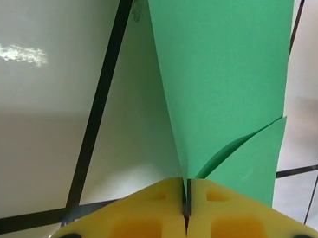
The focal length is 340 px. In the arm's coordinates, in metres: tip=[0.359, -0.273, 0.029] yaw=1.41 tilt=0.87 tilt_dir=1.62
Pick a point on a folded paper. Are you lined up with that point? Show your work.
Folded paper: pixel (222, 9)
Where the gripper would land if it went straight down: (142, 170)
Offset right in the picture: about 0.030 m
Offset up in the picture: about 0.047 m
Picture right, in the arm's axes = (cos(yaw), sin(yaw)) = (cos(1.41), sin(1.41)) = (0.160, 0.987)
Picture up, in the arm's axes = (-sin(yaw), cos(yaw)) = (-0.987, 0.160)
Move = offset right * picture right + offset up * picture up = 0.030 * (0.160, 0.987) + 0.047 * (-0.987, 0.160) = (-0.042, 0.037) m
Target = tip + move = (0.359, -0.273) + (-0.042, 0.037) = (0.317, -0.236) m
Distance to move = sqrt((-0.042)^2 + 0.037^2) = 0.056 m
Lined up (within 0.02 m)? 0.056 >= 0.02, so no
